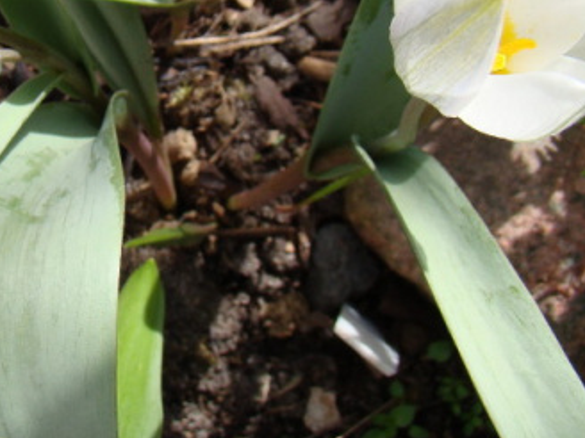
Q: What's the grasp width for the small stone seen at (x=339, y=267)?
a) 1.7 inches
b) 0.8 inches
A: b
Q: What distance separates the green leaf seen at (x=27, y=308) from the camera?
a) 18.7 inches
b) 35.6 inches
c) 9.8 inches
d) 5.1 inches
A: c
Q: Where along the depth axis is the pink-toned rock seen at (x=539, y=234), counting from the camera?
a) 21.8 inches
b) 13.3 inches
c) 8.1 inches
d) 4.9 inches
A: b
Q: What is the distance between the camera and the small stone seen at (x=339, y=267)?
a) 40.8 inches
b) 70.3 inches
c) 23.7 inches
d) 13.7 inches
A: d
